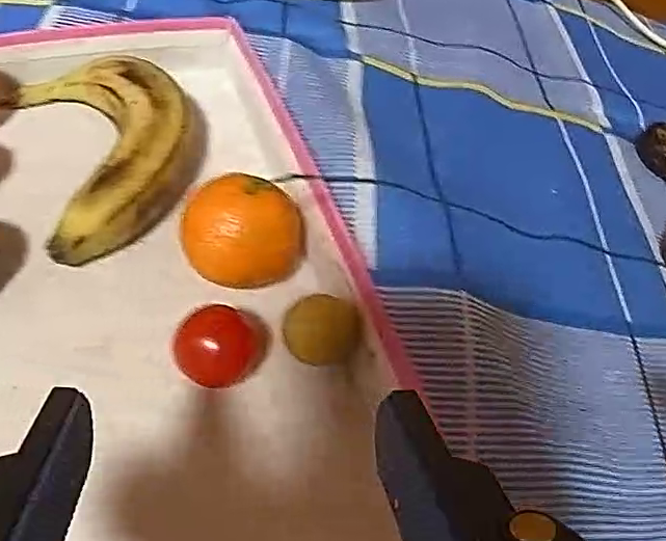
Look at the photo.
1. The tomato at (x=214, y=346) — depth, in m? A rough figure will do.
0.18m.
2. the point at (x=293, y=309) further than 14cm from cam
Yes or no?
Yes.
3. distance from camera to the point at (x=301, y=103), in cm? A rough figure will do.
30cm.
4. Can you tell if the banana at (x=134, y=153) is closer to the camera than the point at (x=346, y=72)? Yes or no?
Yes.
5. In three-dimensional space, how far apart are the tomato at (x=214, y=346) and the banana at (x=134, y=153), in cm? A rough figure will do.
8cm.
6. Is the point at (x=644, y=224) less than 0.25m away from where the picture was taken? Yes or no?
No.
